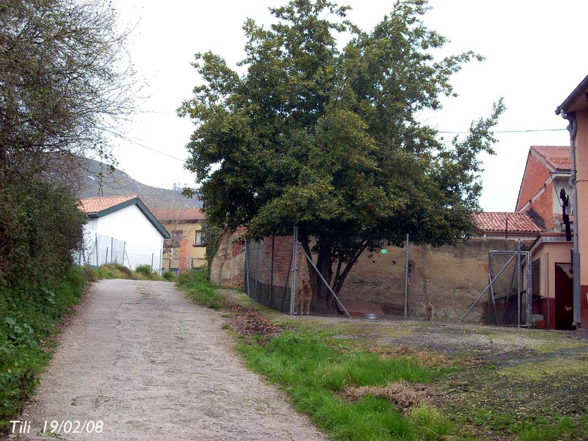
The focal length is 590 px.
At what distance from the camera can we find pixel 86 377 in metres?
7.69

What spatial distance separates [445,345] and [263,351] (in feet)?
9.82

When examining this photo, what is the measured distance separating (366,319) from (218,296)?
19.9 ft

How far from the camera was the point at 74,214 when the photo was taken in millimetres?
15703

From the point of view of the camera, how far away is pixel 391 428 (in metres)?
5.89

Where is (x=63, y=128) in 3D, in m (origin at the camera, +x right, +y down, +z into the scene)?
(-3.70, -1.48, 9.49)

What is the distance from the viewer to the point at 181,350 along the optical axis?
32.3ft

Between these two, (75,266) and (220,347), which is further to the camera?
(75,266)

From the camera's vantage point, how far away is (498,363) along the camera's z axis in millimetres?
7770

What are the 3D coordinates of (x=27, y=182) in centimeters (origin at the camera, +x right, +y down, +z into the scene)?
(-437, -62, 970)

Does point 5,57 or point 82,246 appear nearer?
point 5,57

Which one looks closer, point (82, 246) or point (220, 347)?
point (220, 347)

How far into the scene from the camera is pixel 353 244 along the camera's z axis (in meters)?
15.9

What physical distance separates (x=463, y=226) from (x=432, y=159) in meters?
2.05

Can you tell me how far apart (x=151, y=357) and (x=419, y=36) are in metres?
11.0

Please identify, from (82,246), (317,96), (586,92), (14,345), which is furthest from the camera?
(82,246)

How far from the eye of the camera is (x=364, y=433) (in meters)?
5.78

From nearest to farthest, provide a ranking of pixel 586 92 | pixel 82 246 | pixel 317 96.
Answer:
pixel 586 92 < pixel 317 96 < pixel 82 246

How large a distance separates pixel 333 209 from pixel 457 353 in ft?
17.7

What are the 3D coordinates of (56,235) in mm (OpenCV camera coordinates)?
(-5496, 347, 13711)

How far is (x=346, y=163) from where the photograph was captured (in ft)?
45.7

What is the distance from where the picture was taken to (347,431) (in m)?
5.95

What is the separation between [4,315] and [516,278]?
1585 centimetres
